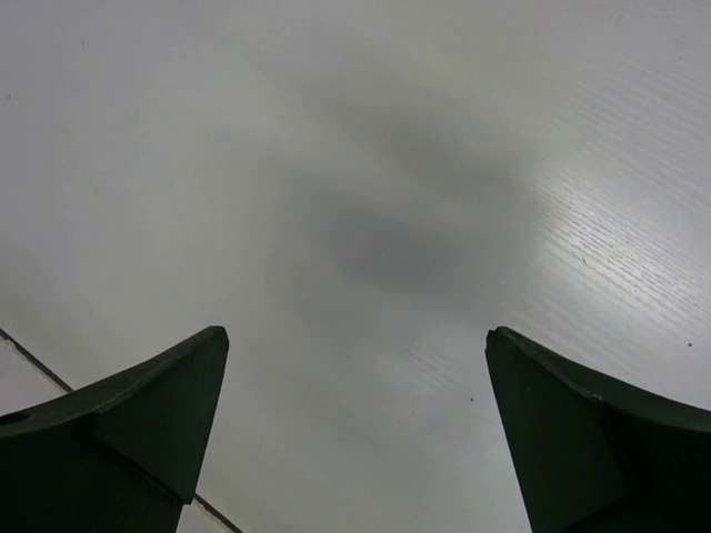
Q: I want to know how far the point at [539, 482] is from the camera.
(1) 10.7 cm
(2) 43.0 cm
(3) 21.4 cm
(4) 5.3 cm
A: (1) 10.7 cm
Q: Which one is closer to the lens, the point at [603, 445] or the point at [233, 355], in this image?
(1) the point at [603, 445]
(2) the point at [233, 355]
A: (1) the point at [603, 445]
Q: Depth to the point at [49, 298], please.
(1) 70.4 cm
(2) 39.5 cm
A: (2) 39.5 cm
Q: Could you work out the distance between the point at [53, 262] and the point at [172, 235]?
(1) 13.4 cm
(2) 21.1 cm
A: (1) 13.4 cm
Q: Report the depth value at the point at [592, 403].
(1) 8.2 cm
(2) 5.7 cm
A: (1) 8.2 cm
